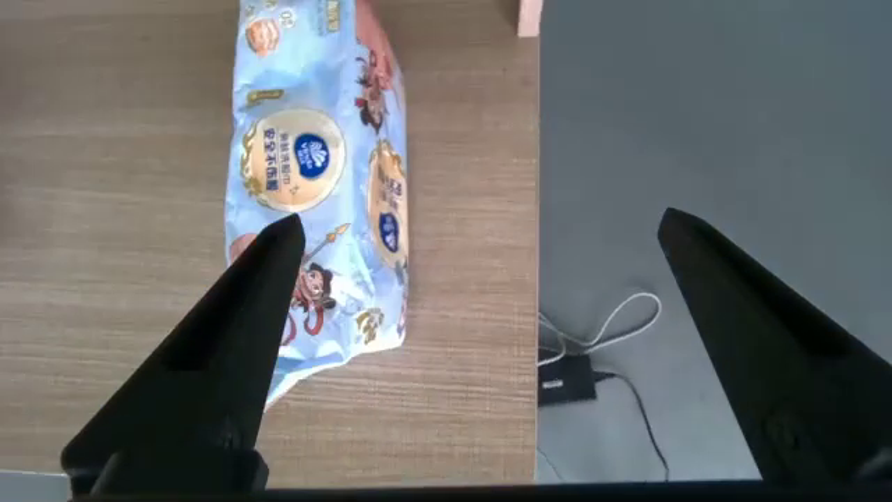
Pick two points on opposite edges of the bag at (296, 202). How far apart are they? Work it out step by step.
Real span ≈ 11.0 cm
Edge pixels: (226, 202), (406, 202)
Span in pixels = 406 − 226 = 180 px
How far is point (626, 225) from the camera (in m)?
1.103
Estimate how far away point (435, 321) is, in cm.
31.9
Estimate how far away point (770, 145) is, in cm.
109.7
